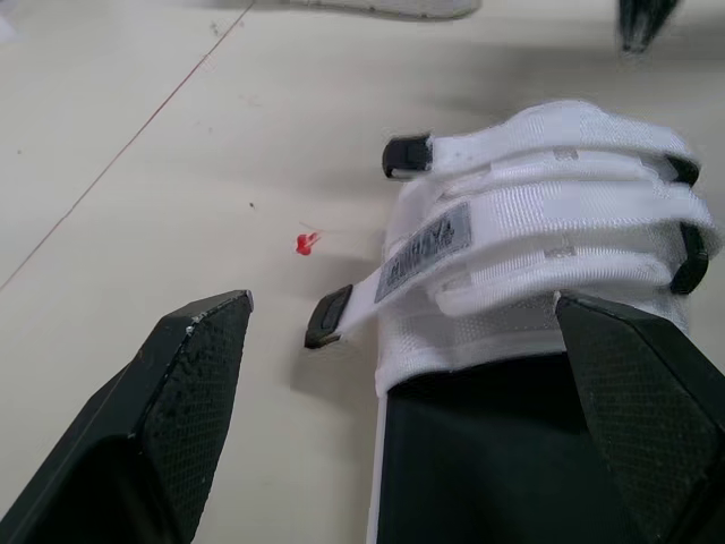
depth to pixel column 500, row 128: 15.2 centimeters
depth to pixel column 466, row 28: 32.3 centimeters
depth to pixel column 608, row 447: 8.0 centimeters
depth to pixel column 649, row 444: 6.8 centimeters
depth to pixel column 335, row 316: 15.1 centimeters
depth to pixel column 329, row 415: 14.7 centimeters
